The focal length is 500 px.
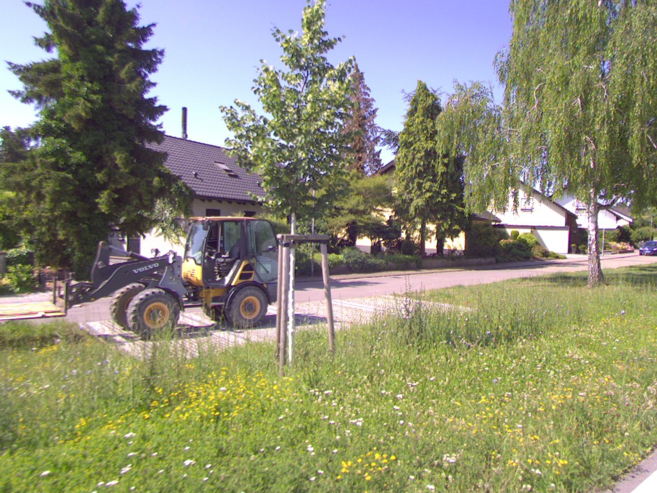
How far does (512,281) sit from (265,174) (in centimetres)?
1694

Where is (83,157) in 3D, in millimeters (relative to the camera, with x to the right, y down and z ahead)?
(-8492, -2971, 17748)

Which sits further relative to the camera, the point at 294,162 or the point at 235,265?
the point at 235,265

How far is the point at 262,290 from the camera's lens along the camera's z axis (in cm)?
1182

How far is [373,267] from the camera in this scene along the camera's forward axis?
27.2m

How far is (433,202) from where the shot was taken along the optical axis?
29.8 meters

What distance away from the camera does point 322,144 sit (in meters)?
5.98

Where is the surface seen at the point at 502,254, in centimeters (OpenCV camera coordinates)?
(1276, 54, 3585)

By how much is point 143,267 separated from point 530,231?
4120 cm

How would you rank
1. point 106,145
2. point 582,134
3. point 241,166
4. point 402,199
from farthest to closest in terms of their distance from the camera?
point 402,199, point 106,145, point 582,134, point 241,166

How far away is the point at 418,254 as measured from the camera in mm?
33437

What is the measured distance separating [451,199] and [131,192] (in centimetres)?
1890

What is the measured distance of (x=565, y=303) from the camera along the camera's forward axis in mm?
8427

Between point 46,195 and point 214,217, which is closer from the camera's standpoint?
point 214,217

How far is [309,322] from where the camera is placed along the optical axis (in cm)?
1223

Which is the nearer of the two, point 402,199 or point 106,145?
point 106,145

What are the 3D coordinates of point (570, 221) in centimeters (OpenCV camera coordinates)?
(2855, -281, 5726)

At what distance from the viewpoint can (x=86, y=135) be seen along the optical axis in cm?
1823

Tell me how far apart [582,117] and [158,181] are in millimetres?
15819

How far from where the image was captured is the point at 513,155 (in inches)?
726

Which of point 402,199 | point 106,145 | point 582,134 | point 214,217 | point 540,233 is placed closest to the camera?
point 214,217

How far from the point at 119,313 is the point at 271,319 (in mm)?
3495

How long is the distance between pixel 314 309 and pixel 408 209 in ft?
57.0
